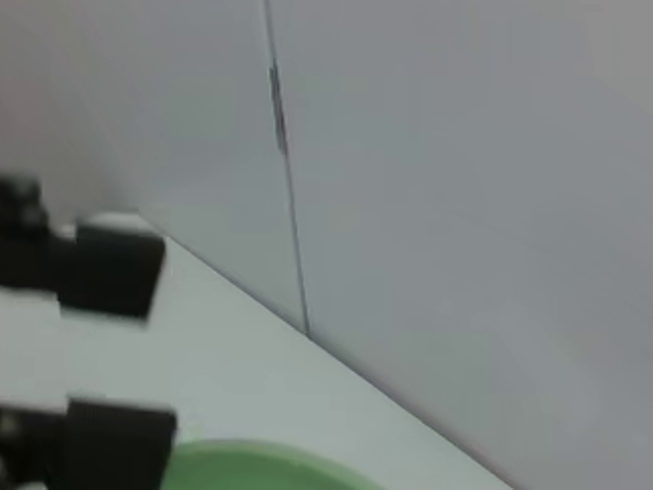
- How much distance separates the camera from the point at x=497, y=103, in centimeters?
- ~46.7 centimeters
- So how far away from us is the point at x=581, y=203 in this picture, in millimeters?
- ~450 millimeters
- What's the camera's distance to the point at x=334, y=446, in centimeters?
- ~60.1 centimeters
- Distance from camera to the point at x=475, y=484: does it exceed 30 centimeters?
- yes
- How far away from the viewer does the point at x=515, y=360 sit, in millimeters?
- ~523 millimeters
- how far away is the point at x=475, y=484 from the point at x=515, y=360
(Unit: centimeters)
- ~7.9 centimeters
